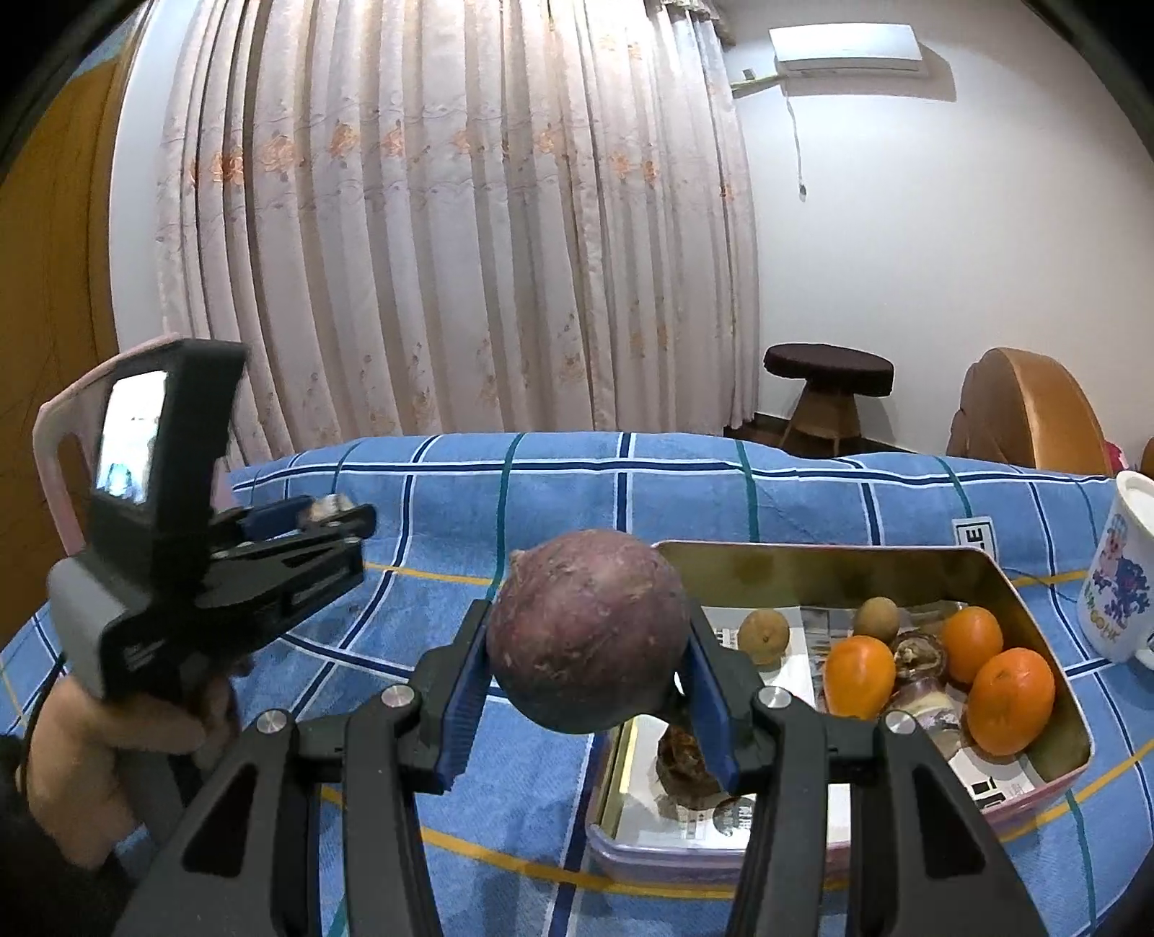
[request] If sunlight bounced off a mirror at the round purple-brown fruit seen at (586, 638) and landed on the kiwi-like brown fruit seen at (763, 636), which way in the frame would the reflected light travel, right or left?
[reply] right
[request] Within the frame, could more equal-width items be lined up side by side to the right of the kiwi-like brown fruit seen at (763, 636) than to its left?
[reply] no
